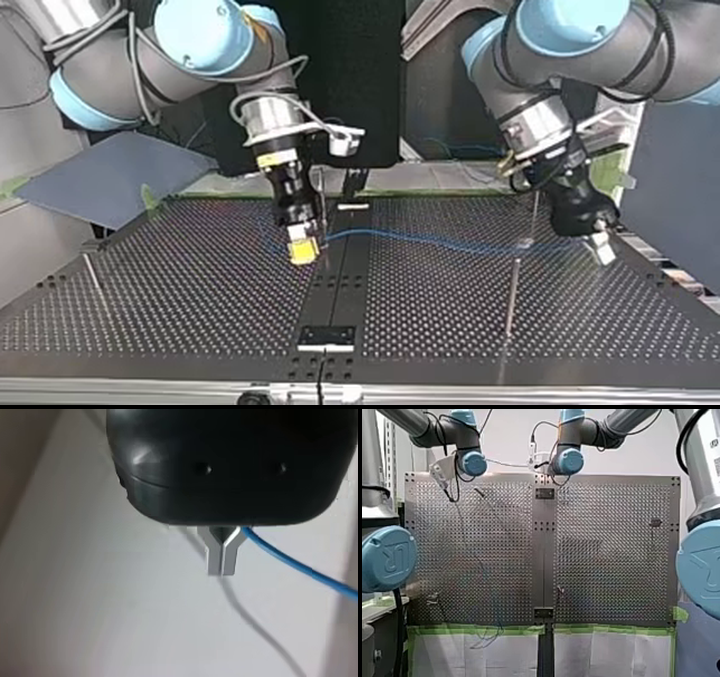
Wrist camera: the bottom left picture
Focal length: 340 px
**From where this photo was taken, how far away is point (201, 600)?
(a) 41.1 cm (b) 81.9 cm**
a

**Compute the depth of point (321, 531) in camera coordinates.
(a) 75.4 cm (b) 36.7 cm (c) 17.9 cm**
b

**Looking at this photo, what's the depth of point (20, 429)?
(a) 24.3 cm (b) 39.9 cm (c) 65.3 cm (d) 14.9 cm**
c

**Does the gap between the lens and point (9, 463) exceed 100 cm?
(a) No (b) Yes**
a

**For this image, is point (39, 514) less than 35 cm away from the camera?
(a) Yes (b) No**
b

